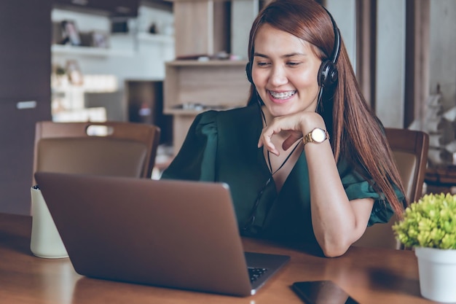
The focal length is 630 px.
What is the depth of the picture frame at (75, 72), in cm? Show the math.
Edges: (70, 59), (78, 85)
True span ≈ 30.8 cm
Span in the image = √((78 − 70)² + (85 − 59)²) = 27 px
Depth = focal length × true span ÷ span in the image = 630 × 30.8 ÷ 27 = 718.7 cm
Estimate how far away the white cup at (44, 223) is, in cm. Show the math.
Edges: (33, 186), (63, 258)
True span ≈ 14.7 cm
Span in the image = √((63 − 33)² + (258 − 186)²) = 78 px
Depth = focal length × true span ÷ span in the image = 630 × 14.7 ÷ 78 = 118.7 cm
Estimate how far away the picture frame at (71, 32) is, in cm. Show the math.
Edges: (70, 20), (70, 44)
True span ≈ 26.9 cm
Span in the image = 44 − 20 = 24 px
Depth = focal length × true span ÷ span in the image = 630 × 26.9 ÷ 24 = 706.1 cm
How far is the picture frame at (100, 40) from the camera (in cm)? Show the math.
Edges: (92, 39), (108, 39)
True span ≈ 20.2 cm
Span in the image = 108 − 92 = 16 px
Depth = focal length × true span ÷ span in the image = 630 × 20.2 ÷ 16 = 795.4 cm
